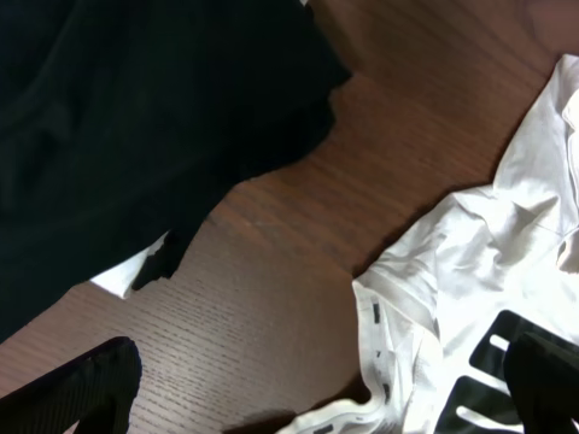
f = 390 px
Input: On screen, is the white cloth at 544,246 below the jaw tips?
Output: No.
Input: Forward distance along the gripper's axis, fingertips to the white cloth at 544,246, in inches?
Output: 7.2 inches.
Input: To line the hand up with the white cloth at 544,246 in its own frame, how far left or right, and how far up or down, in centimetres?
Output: Right by 16.6 centimetres, down by 7.6 centimetres.
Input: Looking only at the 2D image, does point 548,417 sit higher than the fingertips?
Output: No.
